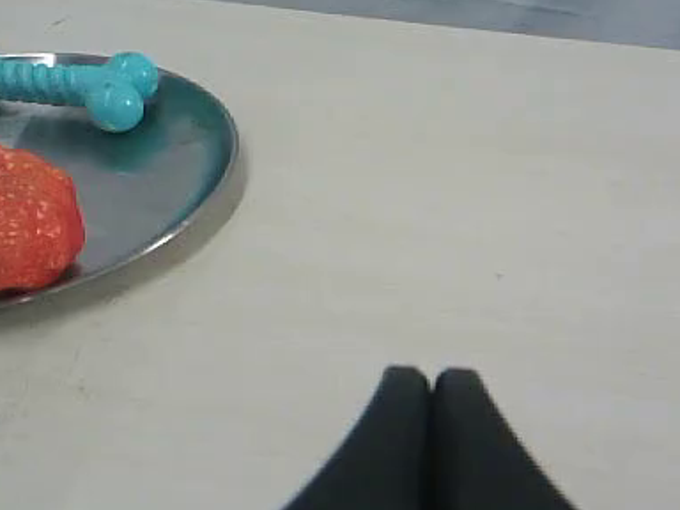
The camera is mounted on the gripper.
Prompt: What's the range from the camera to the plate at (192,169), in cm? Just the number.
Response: 48.1

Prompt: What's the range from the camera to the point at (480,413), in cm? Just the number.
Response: 10.2

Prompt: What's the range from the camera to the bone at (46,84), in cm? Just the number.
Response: 52.5

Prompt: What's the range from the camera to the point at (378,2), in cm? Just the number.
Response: 102.9

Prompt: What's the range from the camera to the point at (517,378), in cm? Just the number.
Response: 36.4

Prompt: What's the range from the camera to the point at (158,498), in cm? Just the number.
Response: 32.4

